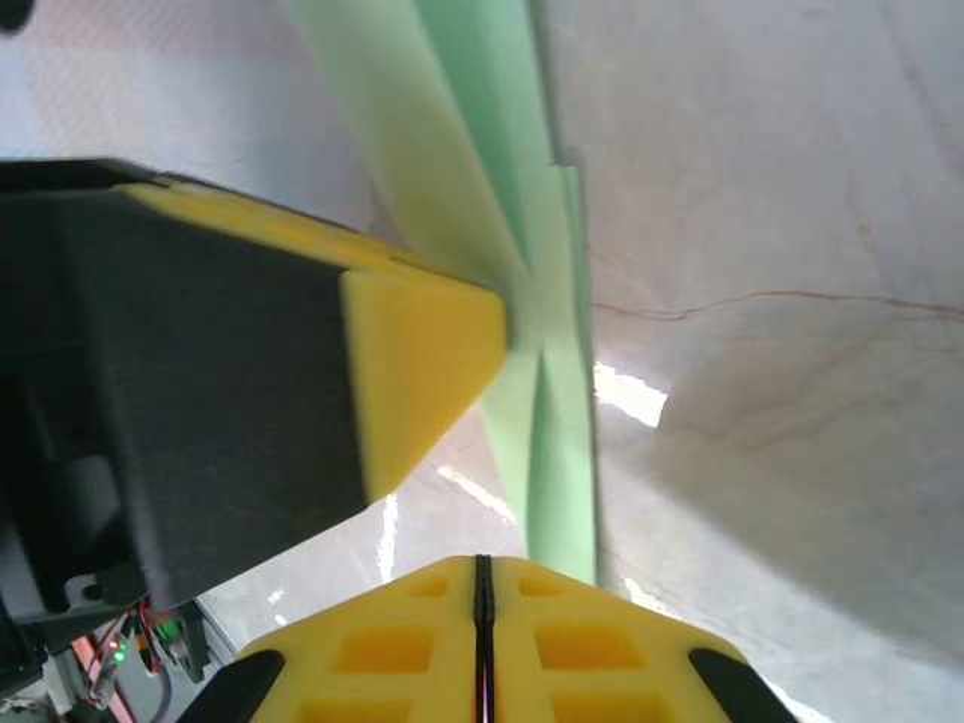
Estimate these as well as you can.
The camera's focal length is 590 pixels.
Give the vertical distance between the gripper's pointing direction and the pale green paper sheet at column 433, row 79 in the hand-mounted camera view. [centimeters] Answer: Up: 7.2 cm
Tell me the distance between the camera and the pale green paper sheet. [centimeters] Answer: 10.8 cm
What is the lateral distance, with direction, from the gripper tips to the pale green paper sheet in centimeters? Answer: Left: 0.9 cm
